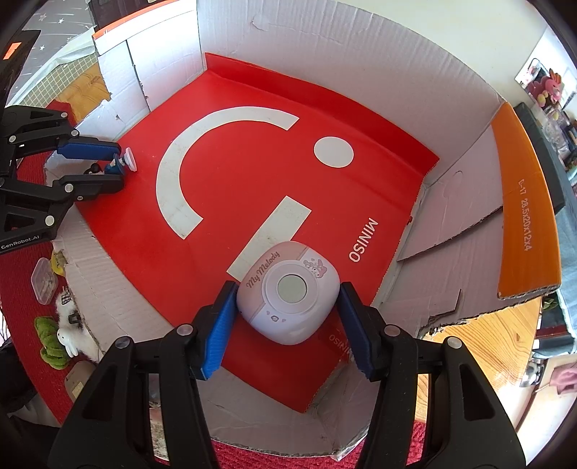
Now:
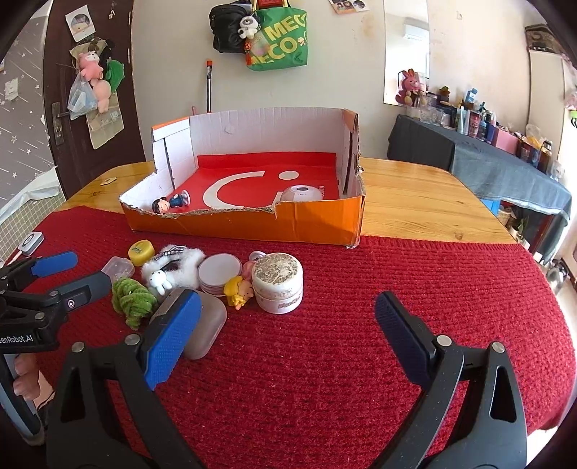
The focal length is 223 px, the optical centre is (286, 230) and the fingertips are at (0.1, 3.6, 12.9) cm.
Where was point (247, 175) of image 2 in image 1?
[263, 117]
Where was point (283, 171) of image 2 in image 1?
[330, 135]
